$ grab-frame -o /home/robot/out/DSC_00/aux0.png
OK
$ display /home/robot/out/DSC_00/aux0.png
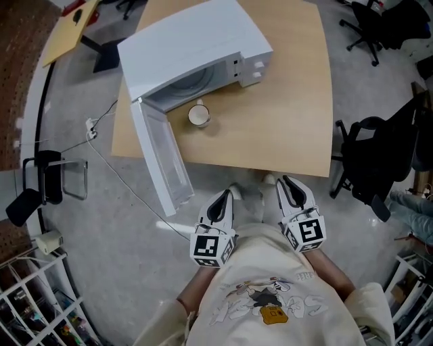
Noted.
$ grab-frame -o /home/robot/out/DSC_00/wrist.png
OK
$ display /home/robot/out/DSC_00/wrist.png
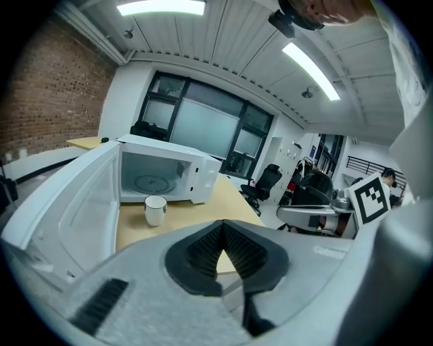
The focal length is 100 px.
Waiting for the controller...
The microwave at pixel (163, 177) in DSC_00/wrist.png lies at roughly 56.6 centimeters from the camera.
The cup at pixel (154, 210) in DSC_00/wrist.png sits 27.3 centimeters from the camera.
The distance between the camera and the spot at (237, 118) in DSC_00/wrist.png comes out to 270.3 centimeters.
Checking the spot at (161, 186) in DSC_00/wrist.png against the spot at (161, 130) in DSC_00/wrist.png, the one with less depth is the spot at (161, 186) in DSC_00/wrist.png.
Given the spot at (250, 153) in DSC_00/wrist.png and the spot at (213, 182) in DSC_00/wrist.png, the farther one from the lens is the spot at (250, 153) in DSC_00/wrist.png.
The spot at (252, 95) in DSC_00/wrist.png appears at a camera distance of 225.2 centimeters.
